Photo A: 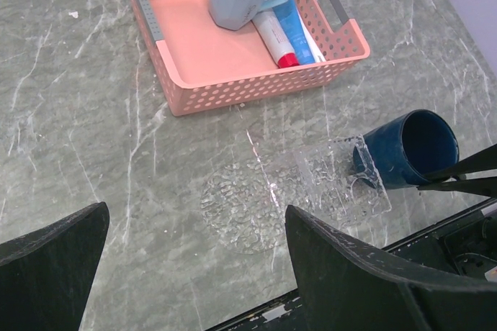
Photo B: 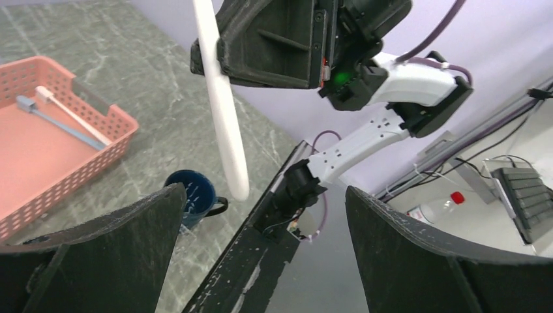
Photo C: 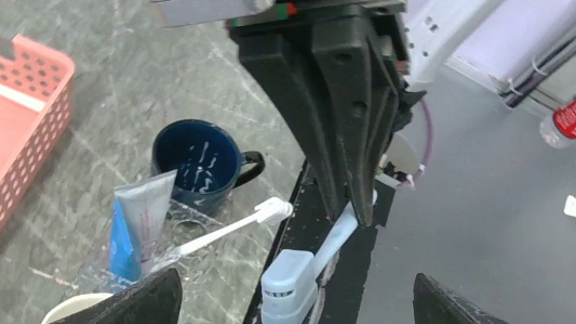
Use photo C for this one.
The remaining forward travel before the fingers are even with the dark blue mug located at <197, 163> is 31.6 centimeters.
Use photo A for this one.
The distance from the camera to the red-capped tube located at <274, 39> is 46.6 centimeters.
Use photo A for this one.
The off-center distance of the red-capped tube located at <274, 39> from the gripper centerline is 10.2 centimeters to the right.
